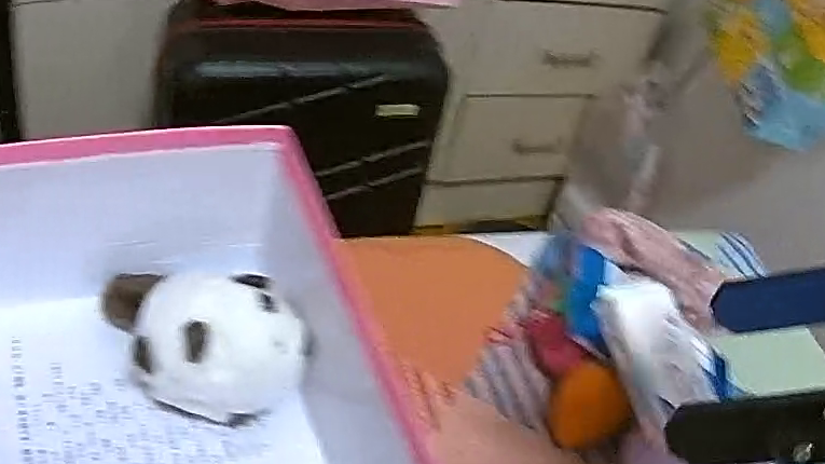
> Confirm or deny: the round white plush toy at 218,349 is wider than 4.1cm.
yes
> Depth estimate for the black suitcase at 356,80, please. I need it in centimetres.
That's 90.2cm.
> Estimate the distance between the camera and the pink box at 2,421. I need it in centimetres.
34.4cm or so.
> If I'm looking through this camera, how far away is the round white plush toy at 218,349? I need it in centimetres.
About 33.8cm.
